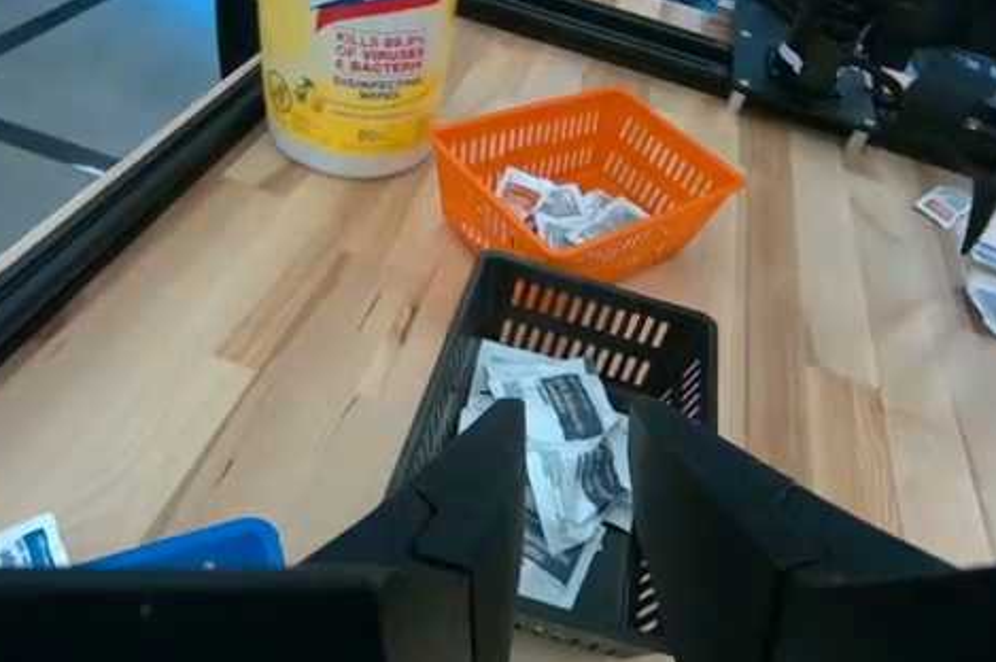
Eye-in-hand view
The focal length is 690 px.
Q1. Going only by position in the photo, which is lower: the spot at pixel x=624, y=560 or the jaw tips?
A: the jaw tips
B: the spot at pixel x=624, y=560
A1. B: the spot at pixel x=624, y=560

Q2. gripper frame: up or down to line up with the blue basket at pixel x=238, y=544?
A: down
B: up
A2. A: down

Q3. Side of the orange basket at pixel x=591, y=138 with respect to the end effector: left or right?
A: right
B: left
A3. A: right

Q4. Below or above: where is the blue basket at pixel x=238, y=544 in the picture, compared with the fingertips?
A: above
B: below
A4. B: below

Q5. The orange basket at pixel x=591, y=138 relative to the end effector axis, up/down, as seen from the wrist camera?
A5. Up by 0.8 centimeters.

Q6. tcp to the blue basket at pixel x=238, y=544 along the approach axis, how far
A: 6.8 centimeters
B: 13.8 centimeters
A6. A: 6.8 centimeters

